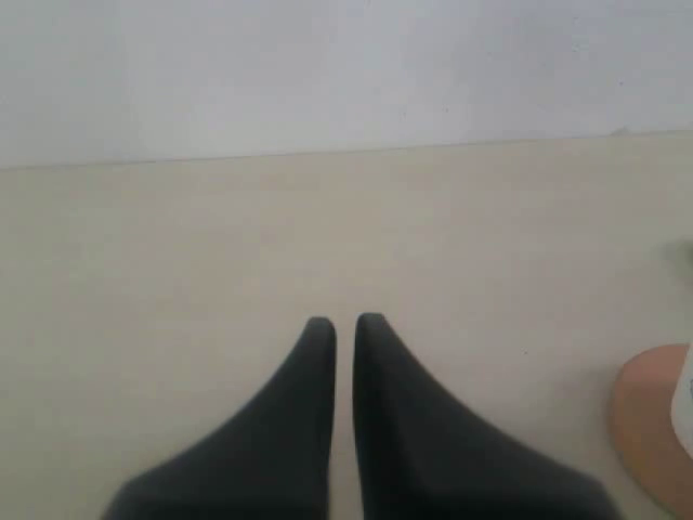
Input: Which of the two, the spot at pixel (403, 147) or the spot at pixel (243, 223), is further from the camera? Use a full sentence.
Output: Of the two, the spot at pixel (403, 147) and the spot at pixel (243, 223), the farther is the spot at pixel (403, 147).
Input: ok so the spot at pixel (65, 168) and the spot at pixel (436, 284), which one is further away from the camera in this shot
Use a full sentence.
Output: Ranking the spot at pixel (65, 168) and the spot at pixel (436, 284) by depth, the farther comes out as the spot at pixel (65, 168).
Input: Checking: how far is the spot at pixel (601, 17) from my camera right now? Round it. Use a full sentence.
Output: The spot at pixel (601, 17) appears at a camera distance of 24 inches.
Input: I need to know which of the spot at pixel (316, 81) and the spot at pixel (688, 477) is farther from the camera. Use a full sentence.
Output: Comparing the spot at pixel (316, 81) with the spot at pixel (688, 477), the object at greater depth is the spot at pixel (316, 81).
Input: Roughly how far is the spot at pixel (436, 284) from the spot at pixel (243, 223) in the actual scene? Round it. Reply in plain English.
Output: Straight-line distance, the spot at pixel (436, 284) to the spot at pixel (243, 223): 8 inches.
